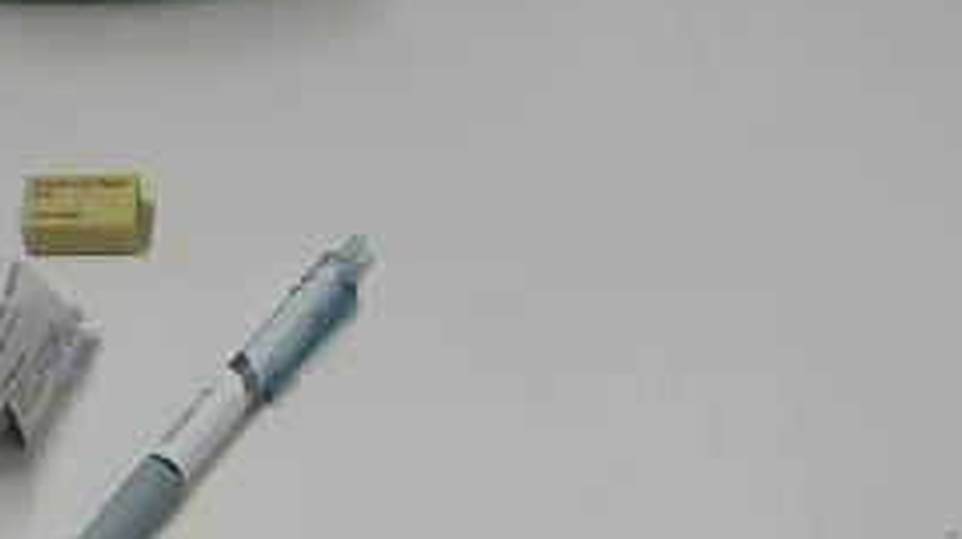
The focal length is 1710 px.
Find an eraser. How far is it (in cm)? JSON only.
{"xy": [78, 211], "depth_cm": 46.9}
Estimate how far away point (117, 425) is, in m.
0.43
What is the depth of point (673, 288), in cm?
45.4
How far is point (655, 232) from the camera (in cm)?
46.6
